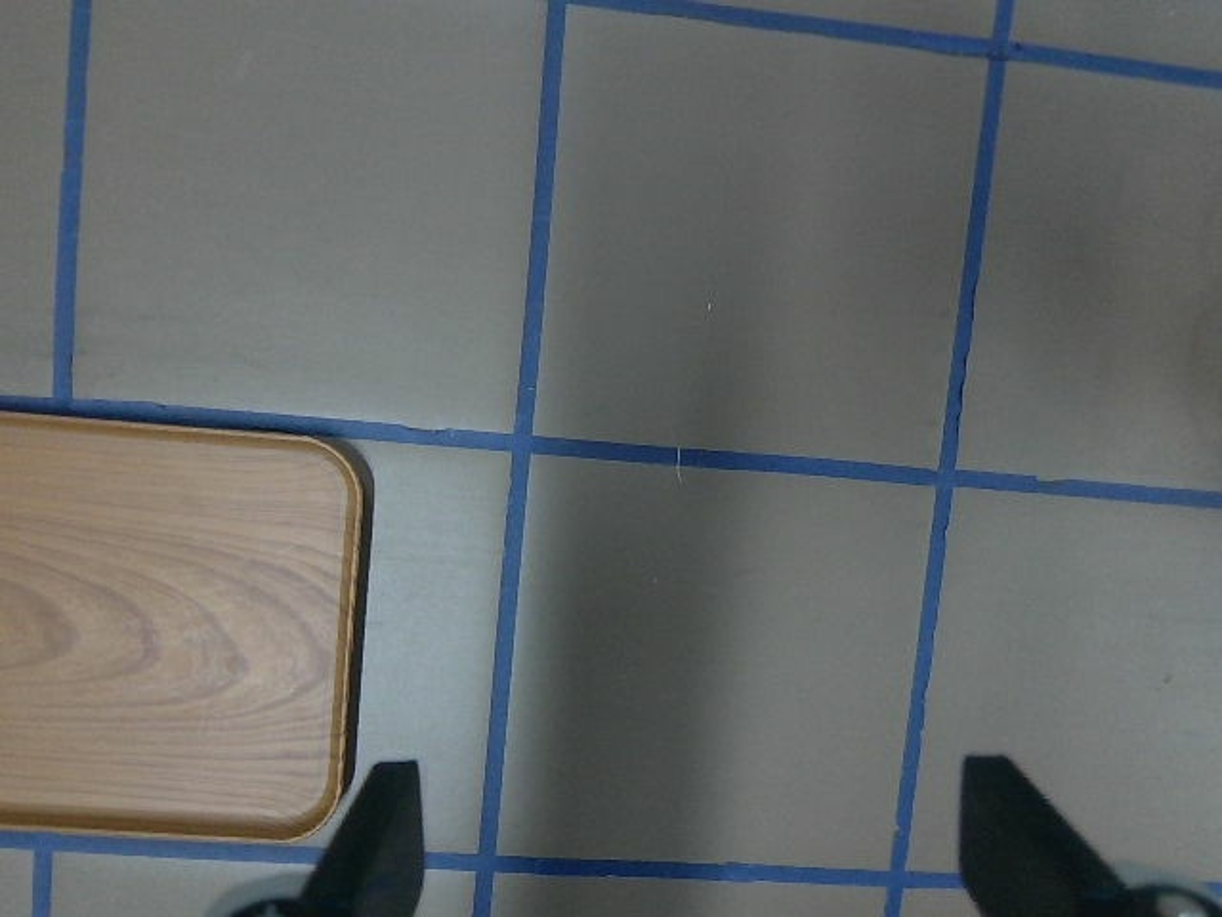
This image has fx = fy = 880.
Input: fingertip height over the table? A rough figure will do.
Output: I'd estimate 13 in.
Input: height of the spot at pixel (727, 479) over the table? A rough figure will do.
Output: It's 0 in up.
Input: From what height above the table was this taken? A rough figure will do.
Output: It's 19 in up.
